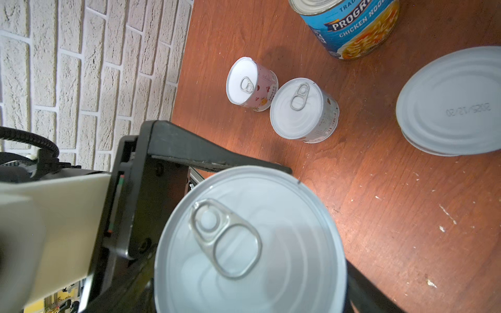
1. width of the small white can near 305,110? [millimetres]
About 92mm.
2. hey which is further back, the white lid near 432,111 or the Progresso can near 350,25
The Progresso can.
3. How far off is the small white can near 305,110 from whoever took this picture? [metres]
About 0.223m.
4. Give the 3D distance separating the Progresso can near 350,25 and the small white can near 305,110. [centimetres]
About 8.8cm.
